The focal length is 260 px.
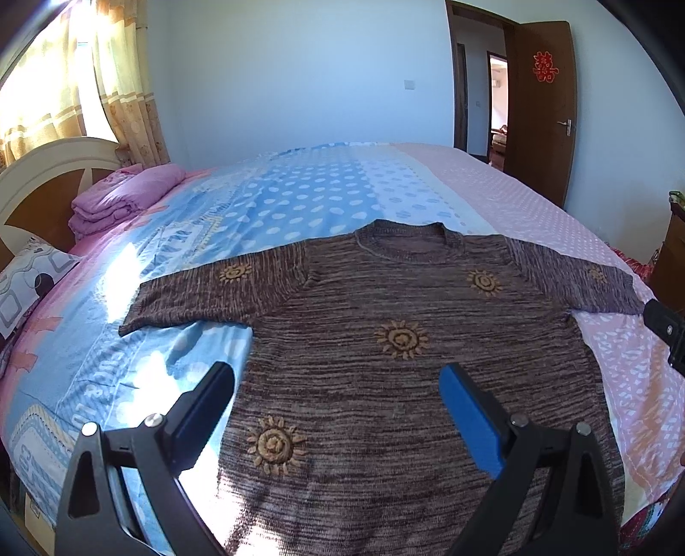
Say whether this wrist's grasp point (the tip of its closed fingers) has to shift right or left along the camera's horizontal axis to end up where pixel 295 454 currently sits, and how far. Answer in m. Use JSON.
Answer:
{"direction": "left", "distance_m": 0.033}

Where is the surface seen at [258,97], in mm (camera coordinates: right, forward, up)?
(-656, 1733, 1673)

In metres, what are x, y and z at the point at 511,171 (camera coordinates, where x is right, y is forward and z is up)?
(1.974, 2.203, 1.344)

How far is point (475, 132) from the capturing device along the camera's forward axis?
3208 mm

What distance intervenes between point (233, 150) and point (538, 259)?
95.38 inches

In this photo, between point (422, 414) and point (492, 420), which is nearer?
point (492, 420)

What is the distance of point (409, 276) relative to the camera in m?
0.351

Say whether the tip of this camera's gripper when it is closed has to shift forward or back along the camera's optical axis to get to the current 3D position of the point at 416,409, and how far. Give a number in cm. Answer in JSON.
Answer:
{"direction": "forward", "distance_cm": 7.8}

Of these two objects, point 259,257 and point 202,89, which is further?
point 202,89

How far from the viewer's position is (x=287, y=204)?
0.626 metres

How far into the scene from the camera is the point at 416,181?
672 mm

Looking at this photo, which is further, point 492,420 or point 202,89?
point 202,89

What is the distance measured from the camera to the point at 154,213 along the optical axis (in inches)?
29.87

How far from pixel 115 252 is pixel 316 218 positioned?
1.953 ft

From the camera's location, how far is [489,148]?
3.338 meters

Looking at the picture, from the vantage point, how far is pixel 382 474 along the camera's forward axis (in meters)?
0.167

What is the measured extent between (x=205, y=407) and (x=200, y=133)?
2.616m

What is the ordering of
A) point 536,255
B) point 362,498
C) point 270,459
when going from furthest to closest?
1. point 536,255
2. point 270,459
3. point 362,498

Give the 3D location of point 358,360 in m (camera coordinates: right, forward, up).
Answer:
(0.024, 0.253, -0.068)

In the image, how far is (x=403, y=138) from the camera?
6.591 ft

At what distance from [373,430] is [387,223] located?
35.4 cm

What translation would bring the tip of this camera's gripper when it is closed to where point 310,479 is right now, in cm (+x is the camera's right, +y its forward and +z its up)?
(-2.0, 4.1, -11.8)

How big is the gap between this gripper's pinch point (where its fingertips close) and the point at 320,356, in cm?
14.0

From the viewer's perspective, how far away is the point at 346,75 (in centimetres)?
164.9

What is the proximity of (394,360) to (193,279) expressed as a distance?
34.9cm

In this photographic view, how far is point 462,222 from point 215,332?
1.590 ft

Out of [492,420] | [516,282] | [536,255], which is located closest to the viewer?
[492,420]
